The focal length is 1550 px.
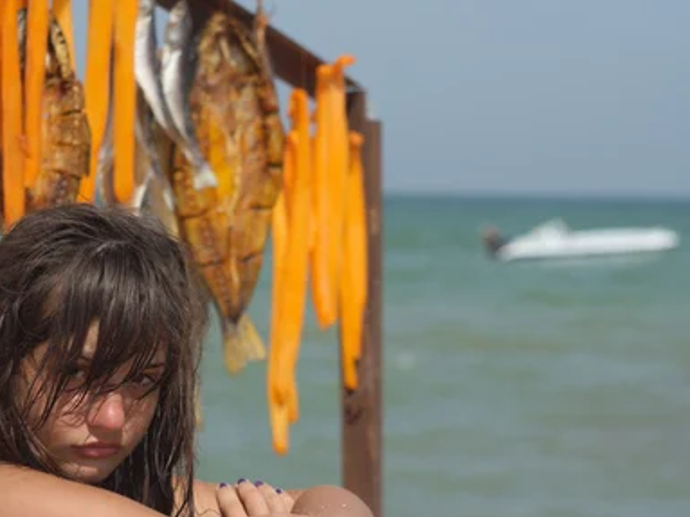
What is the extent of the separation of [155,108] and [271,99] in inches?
20.1

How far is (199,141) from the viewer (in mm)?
4120

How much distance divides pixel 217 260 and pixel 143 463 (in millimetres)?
1909

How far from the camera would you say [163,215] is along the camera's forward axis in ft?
13.1

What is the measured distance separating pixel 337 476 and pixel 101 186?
23.6ft

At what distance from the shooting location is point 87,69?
11.7 ft

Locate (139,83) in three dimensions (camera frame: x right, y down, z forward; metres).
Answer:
(-0.51, -0.44, 3.87)

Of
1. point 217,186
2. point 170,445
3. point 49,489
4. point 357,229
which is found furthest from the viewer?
point 357,229

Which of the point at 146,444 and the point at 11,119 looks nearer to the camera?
the point at 146,444

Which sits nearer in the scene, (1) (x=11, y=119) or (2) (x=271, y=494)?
(2) (x=271, y=494)

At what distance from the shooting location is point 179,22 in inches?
159

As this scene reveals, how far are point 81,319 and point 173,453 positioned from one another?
362 millimetres

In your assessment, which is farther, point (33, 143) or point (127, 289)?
point (33, 143)

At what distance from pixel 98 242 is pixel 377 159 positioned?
314 centimetres

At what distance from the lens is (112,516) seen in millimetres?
1900

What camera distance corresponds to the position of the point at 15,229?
2115 millimetres

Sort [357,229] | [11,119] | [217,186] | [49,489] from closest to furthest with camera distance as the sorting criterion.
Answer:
[49,489] → [11,119] → [217,186] → [357,229]

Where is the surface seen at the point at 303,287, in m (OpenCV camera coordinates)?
(-0.12, 0.08, 4.42)

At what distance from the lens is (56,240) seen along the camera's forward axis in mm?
2049

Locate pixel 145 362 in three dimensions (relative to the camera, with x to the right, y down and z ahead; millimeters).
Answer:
(-262, 137, 2027)

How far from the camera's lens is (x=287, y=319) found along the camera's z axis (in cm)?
443

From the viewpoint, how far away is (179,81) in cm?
400

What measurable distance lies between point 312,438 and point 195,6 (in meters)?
8.07
